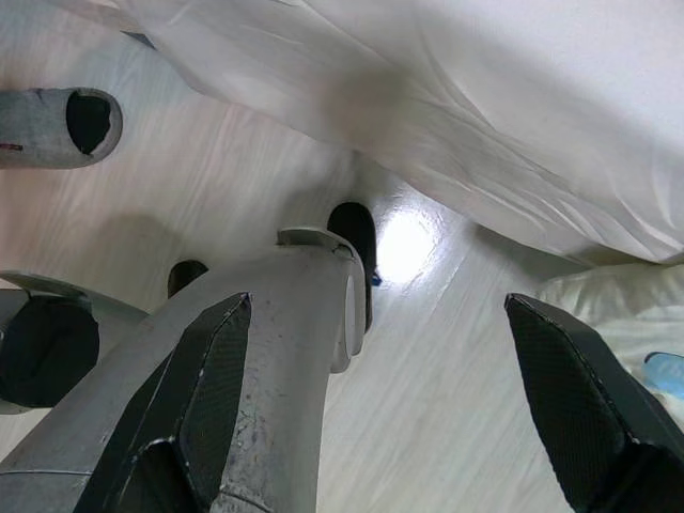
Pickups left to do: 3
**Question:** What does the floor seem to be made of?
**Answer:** Wood or wood-look laminate

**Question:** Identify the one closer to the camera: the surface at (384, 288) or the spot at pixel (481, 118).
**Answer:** The spot at pixel (481, 118)

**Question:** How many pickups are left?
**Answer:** There are 3 pickups left to do.

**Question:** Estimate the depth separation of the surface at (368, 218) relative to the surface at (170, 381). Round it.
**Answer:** ~54 cm

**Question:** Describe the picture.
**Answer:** A grey robot arm with black gripper fingers is seen from above a pale wood-look floor, with white fabric draped along the top right and a grey slipper at the left.

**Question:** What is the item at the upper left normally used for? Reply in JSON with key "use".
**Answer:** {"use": "wearing on the foot indoors"}

